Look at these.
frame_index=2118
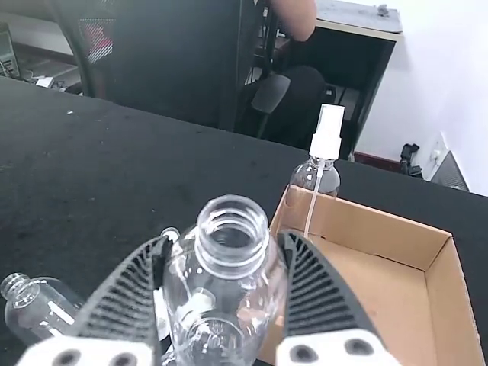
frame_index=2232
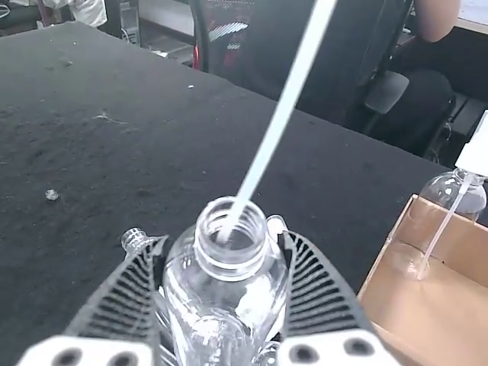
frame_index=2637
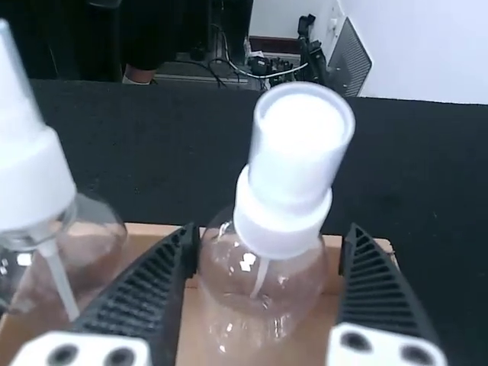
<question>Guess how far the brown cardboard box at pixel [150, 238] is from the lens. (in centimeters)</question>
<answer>around 16.8 cm</answer>
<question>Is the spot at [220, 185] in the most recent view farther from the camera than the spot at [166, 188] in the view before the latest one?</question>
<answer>no</answer>
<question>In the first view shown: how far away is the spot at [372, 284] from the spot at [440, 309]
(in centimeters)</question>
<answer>around 5.2 cm</answer>
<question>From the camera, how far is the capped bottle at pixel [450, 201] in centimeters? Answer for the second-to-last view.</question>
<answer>around 24.6 cm</answer>
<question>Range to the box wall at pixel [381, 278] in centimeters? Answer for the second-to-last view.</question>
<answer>around 28.6 cm</answer>
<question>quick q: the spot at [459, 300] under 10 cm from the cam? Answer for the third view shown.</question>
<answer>no</answer>
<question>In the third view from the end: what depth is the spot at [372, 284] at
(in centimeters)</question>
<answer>around 30.5 cm</answer>
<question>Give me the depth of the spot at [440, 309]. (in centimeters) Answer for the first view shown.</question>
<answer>around 27.5 cm</answer>
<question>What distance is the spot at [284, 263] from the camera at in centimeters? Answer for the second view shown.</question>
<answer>around 11.7 cm</answer>
